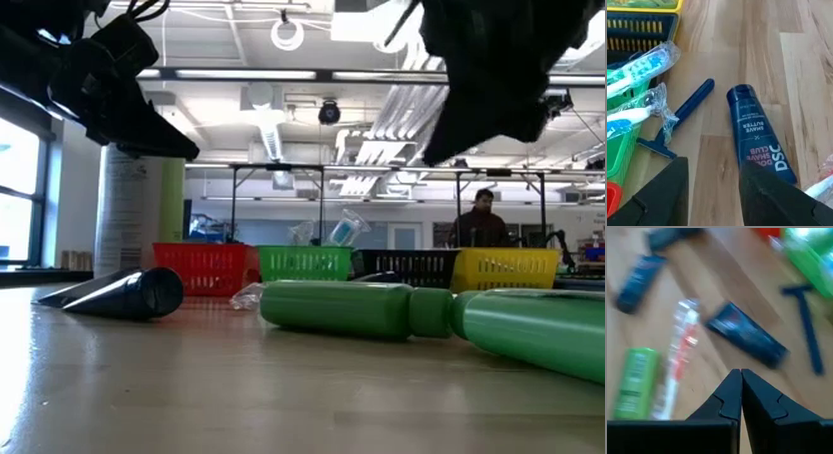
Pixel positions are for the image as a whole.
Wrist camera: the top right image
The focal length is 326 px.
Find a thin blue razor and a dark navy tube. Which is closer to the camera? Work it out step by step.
Thin blue razor: at (681, 113), depth ~ 32.0 cm
Dark navy tube: at (760, 133), depth ~ 28.4 cm
Compare the depths: 28.4 < 32.0
Closer: dark navy tube
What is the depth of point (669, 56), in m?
0.267
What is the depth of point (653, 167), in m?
0.284
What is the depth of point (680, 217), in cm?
8.0
